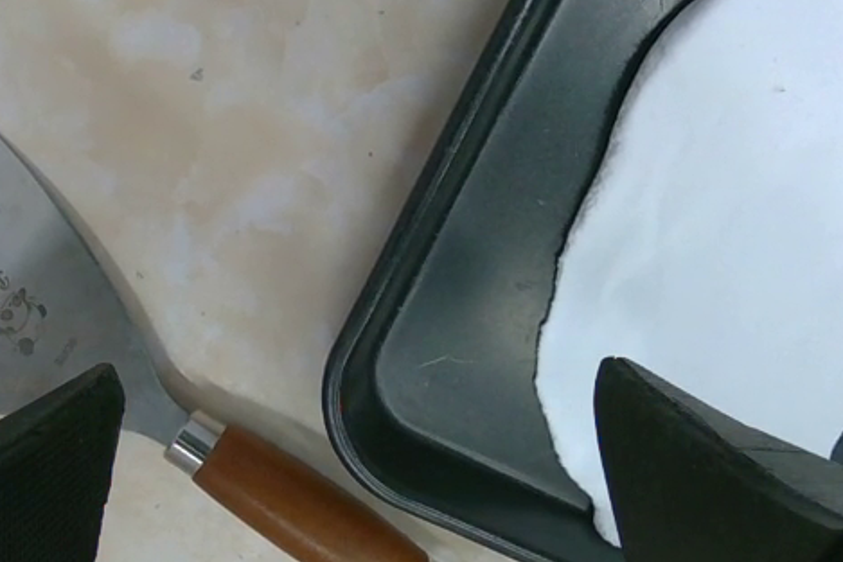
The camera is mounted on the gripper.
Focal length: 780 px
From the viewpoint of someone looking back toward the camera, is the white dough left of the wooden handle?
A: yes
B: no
A
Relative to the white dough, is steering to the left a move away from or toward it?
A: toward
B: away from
B
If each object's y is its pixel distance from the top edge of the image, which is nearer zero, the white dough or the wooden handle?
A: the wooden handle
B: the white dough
B
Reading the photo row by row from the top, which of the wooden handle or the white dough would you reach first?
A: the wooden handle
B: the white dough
B
